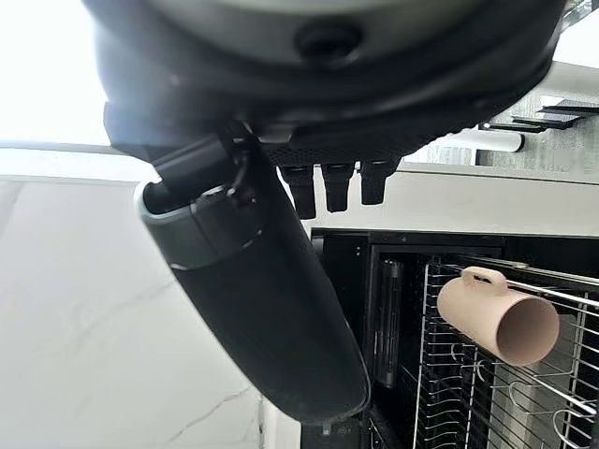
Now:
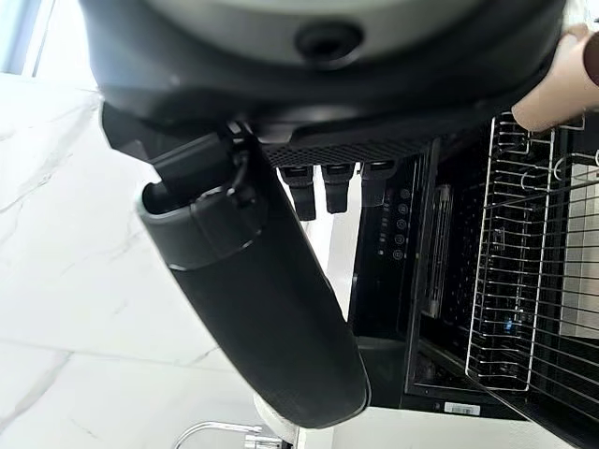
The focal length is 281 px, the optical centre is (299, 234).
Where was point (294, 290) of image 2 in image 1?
on the gripper
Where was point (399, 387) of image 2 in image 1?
hidden
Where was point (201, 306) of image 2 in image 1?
on the gripper
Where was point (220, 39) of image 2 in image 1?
on the gripper
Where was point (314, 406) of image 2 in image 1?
on the gripper
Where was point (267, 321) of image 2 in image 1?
on the gripper
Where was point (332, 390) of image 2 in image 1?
on the gripper
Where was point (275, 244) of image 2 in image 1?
on the gripper
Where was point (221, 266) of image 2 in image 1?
on the gripper
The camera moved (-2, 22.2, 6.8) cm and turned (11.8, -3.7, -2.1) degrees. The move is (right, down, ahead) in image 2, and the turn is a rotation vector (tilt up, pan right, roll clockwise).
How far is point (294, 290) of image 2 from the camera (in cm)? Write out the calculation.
Same point in image 1: it moves with the camera, so can't triangulate
Estimated depth ≈ 6.3 cm
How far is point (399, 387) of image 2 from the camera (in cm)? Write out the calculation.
Same point in image 1: hidden, so can't triangulate
Estimated depth ≈ 40.3 cm
